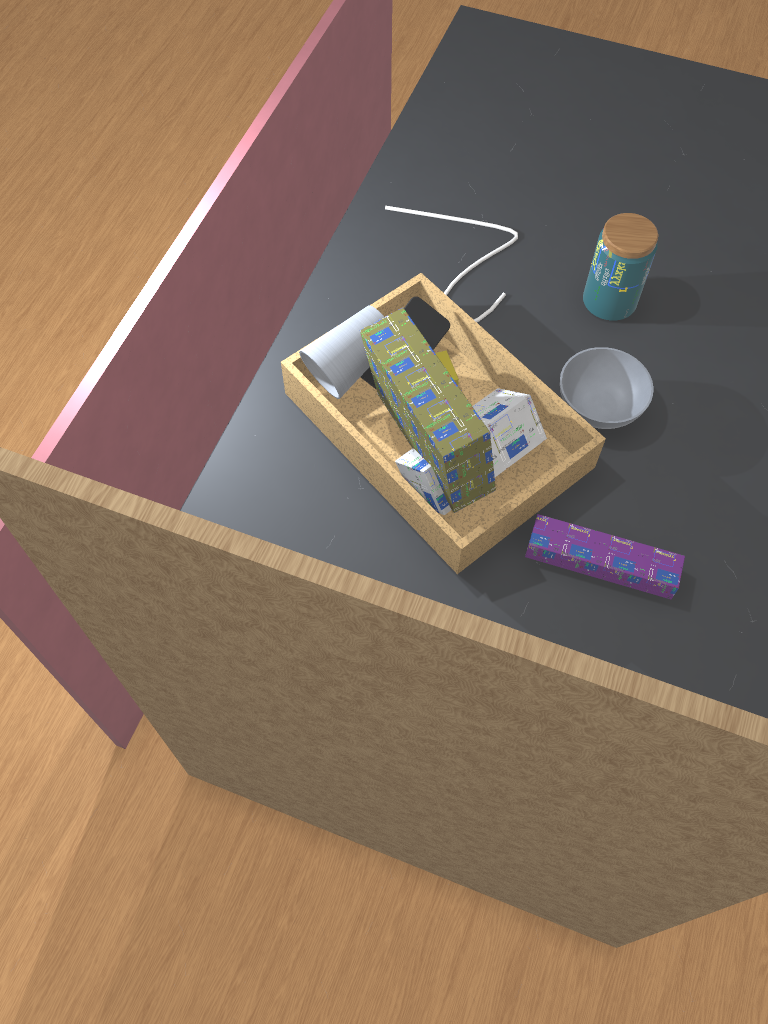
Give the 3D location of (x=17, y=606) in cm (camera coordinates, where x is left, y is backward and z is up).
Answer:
(48.7, -127.8, -12.6)

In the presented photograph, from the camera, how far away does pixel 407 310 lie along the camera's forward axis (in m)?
1.369

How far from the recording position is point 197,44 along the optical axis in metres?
2.851

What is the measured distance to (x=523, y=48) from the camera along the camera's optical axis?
179.2cm

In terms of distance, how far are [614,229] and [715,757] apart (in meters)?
0.859

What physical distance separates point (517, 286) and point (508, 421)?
1.098 ft

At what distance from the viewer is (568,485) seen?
4.365 ft

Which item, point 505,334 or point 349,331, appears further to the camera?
point 505,334

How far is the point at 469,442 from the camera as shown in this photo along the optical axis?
3.695 feet

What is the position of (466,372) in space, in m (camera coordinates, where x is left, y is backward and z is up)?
(-0.123, -1.431, 0.208)

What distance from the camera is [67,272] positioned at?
95.42 inches

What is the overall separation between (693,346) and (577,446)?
0.284 m

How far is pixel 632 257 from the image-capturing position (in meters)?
1.360

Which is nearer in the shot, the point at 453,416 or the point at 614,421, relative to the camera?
the point at 453,416

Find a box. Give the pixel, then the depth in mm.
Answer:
(605, 556), 1248 mm

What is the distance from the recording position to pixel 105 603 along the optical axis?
1.035 metres

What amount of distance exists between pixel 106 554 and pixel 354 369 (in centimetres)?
51.6

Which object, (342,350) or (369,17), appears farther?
(369,17)
